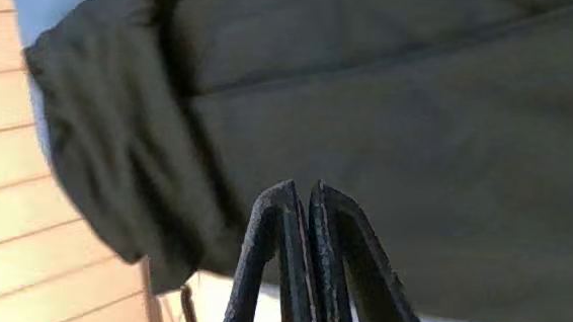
* **the point at (284, 100) camera distance:** 42.0 cm.
* **the point at (127, 173) depth value:** 51.1 cm.
* **the point at (127, 42) observed depth:** 48.8 cm.
* **the point at (262, 1) depth estimate:** 42.1 cm.
* **depth reading for the point at (181, 60):** 48.3 cm.
* **depth to the point at (123, 185):** 51.8 cm.
